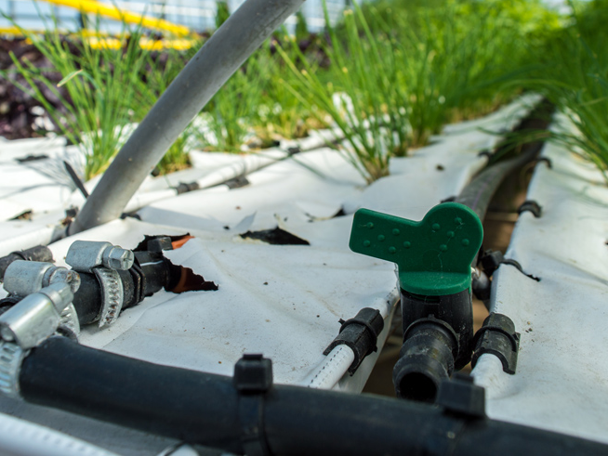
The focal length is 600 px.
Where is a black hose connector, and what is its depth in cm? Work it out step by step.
Location: (132, 281)
Opposite edges: (75, 309), (170, 262)
Span in pixels = √((170 − 75)² + (309 − 262)²) = 106 px
Actual span ≈ 4.6 cm
Depth = focal length × actual span ÷ span in pixels = 600 × 4.6 ÷ 106 = 26.0 cm
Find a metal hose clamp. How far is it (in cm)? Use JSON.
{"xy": [24, 333], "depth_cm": 18.1}
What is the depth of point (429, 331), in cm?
21.0
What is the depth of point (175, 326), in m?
0.243
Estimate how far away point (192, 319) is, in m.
0.247
